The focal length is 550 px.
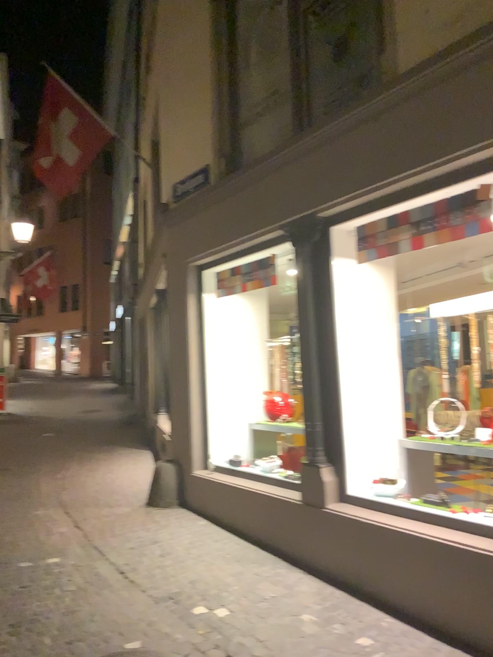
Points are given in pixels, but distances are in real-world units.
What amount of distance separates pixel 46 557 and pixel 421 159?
13.4ft

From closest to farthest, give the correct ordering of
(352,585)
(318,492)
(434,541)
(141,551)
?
(434,541) < (352,585) < (318,492) < (141,551)

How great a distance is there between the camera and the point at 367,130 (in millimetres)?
3844

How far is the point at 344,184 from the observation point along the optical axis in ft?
13.4

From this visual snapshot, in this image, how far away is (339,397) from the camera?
171 inches

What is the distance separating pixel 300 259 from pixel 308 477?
179 cm

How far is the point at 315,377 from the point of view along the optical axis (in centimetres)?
444

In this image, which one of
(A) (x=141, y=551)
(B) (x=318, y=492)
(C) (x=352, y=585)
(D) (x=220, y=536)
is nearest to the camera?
(C) (x=352, y=585)

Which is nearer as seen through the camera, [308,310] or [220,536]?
[308,310]

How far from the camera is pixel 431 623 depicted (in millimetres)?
3338

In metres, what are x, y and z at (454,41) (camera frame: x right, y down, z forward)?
(1.25, -1.68, 3.27)

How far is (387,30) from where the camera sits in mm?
3895

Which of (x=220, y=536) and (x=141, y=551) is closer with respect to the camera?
(x=141, y=551)

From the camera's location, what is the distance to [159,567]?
13.9ft

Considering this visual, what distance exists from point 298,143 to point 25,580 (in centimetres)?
392

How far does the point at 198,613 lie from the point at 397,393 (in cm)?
230

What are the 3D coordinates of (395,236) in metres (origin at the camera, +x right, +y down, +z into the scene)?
(1.07, -0.61, 3.92)

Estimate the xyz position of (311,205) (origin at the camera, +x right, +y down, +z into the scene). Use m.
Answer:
(0.53, -0.94, 4.41)

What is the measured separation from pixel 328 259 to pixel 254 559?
8.13ft

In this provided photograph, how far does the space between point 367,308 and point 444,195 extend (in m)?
1.22

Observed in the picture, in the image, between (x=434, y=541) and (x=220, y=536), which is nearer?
(x=434, y=541)

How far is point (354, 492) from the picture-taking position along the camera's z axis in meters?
4.34

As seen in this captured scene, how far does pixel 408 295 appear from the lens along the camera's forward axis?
4.70 m
